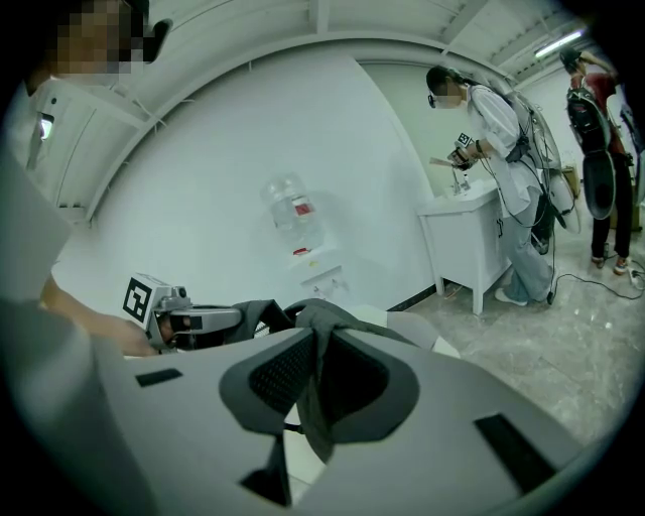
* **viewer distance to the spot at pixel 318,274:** 82 cm
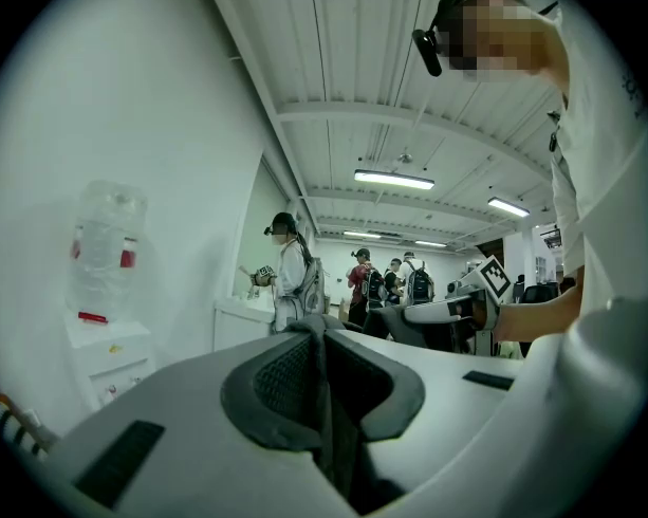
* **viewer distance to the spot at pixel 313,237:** 447 cm
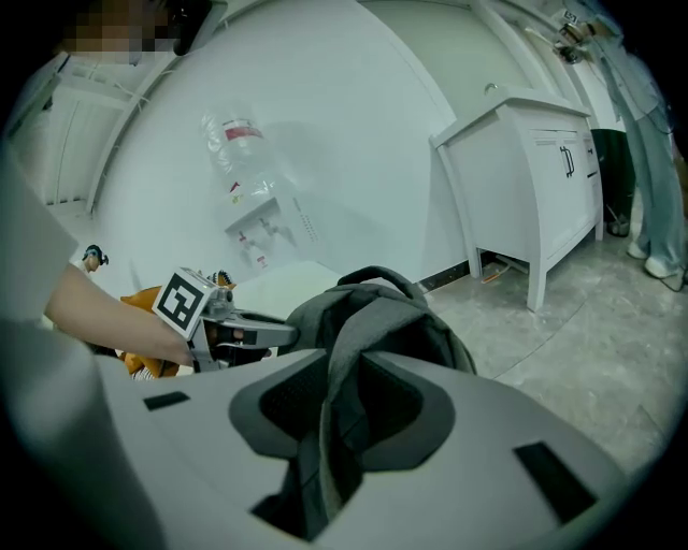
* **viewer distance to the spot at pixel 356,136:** 69 cm
